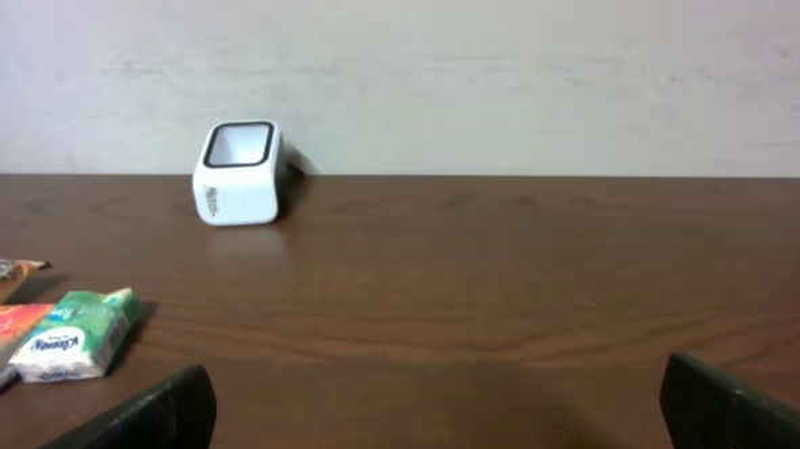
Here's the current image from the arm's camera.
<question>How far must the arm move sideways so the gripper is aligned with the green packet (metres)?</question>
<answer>0.248 meters to the left.</answer>
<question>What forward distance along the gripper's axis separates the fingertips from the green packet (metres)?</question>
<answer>0.166 meters.</answer>
